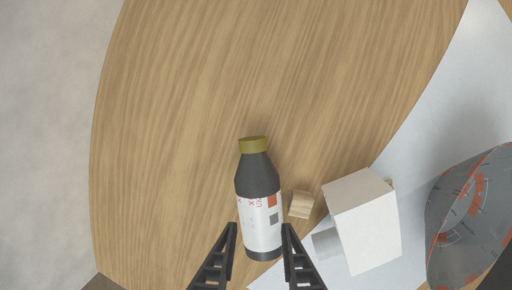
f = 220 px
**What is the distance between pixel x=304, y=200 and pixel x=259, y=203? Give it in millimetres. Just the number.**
54

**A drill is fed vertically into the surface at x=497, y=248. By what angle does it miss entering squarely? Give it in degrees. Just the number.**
64

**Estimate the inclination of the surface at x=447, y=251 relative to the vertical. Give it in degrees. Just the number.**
30

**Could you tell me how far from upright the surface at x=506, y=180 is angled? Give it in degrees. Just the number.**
29

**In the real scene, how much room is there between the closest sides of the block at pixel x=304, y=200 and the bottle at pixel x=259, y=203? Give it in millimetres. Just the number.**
6

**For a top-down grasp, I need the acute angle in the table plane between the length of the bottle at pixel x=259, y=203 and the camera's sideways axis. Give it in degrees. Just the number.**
84

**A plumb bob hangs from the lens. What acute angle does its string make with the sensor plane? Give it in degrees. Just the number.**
77

